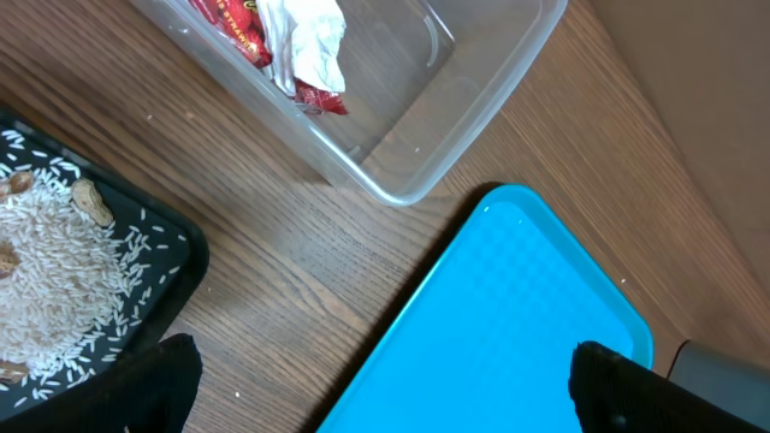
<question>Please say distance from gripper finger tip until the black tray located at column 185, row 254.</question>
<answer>It measures 186 mm.</answer>
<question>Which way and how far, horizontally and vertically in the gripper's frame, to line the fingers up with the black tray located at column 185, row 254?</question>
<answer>Shift 121 mm to the left and 52 mm down.</answer>
